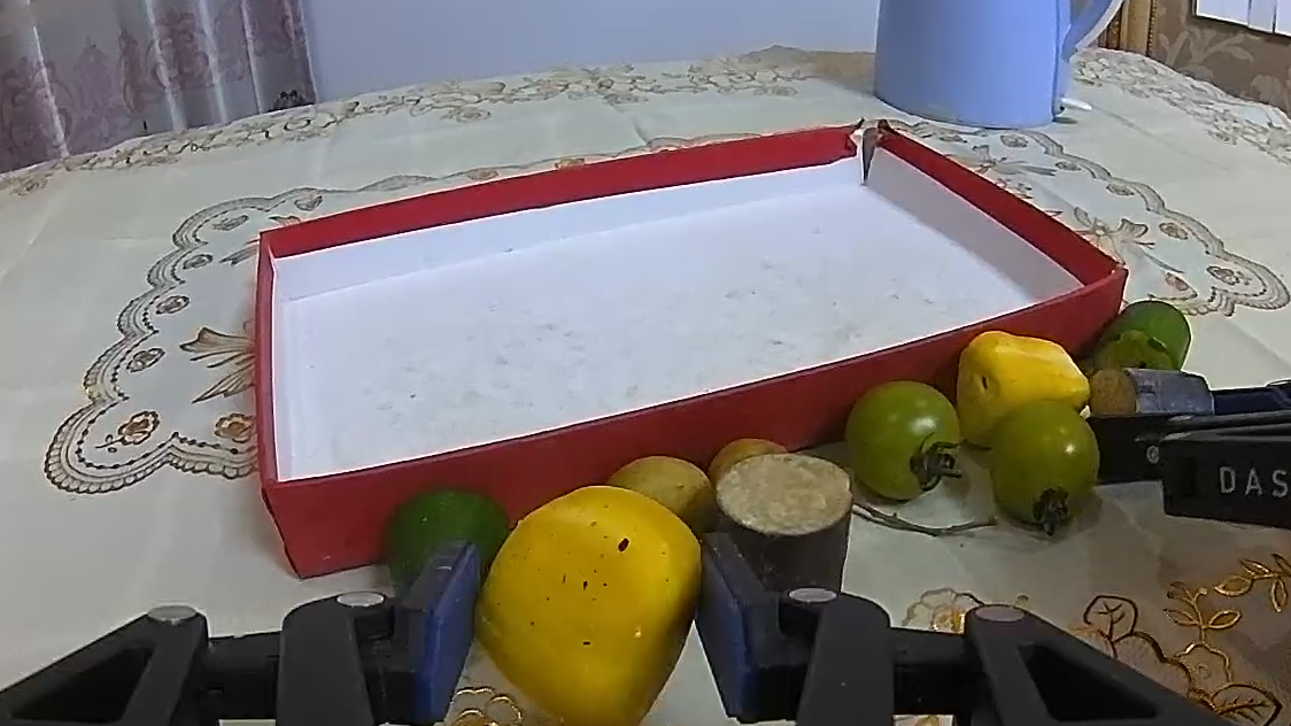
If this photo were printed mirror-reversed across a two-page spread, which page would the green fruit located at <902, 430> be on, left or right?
left
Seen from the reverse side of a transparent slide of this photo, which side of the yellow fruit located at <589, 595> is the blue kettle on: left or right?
left
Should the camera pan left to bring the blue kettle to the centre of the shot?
no
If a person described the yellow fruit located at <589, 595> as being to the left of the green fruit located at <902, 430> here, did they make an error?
no
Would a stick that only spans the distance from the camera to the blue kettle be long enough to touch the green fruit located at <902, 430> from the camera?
yes
